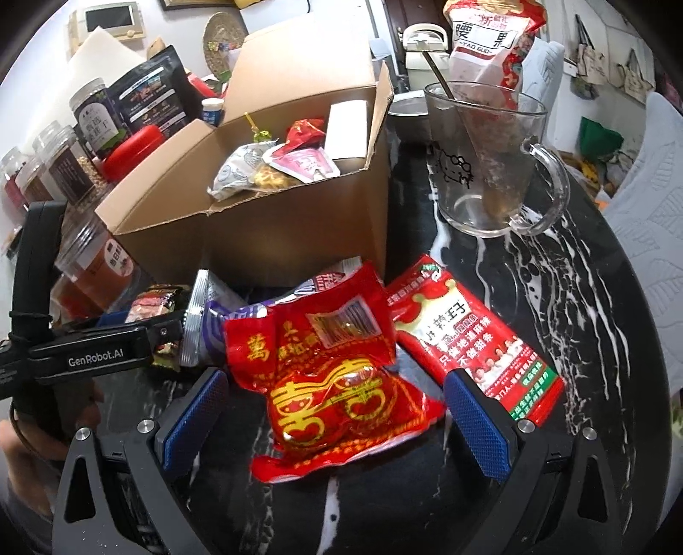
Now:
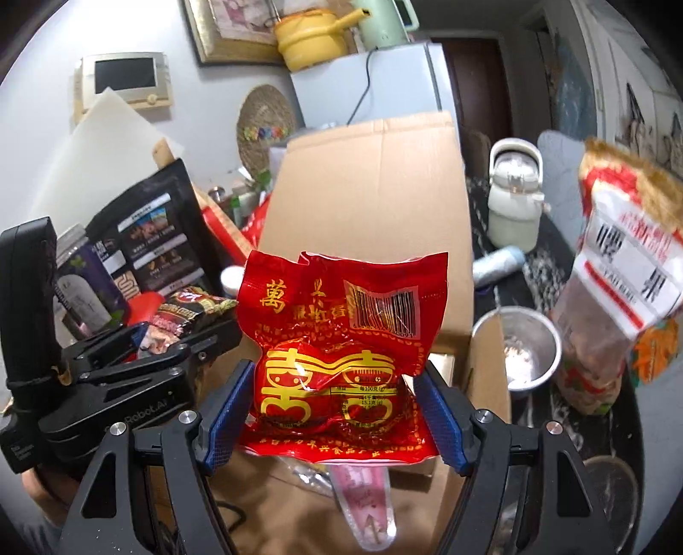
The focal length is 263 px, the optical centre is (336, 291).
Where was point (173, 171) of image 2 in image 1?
[166, 53]
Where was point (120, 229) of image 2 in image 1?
[121, 98]
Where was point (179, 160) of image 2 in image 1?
[171, 46]
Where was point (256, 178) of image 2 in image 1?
[218, 77]
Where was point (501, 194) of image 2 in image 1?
[414, 56]
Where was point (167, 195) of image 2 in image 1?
[161, 68]
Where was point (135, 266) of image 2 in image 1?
[132, 119]
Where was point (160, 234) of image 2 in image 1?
[154, 93]
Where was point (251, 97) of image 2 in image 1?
[212, 21]
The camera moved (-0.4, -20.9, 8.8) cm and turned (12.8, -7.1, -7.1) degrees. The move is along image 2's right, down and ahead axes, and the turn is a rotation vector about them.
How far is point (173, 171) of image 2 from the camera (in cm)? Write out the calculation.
Match in image 1: (166, 53)
Lens distortion: too large to triangulate
Depth ≈ 24.0 cm
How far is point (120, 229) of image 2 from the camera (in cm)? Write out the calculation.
Match in image 1: (121, 98)
Lens distortion: too large to triangulate
Depth ≈ 23.8 cm
